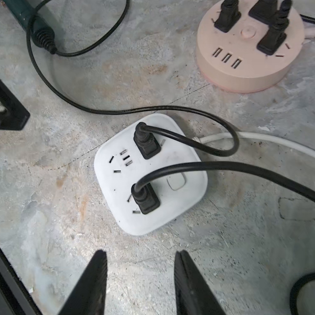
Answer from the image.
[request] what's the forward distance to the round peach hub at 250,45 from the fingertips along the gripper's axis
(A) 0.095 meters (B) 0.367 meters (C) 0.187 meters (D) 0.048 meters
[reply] (C)
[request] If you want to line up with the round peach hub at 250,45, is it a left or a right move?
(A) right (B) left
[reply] (A)
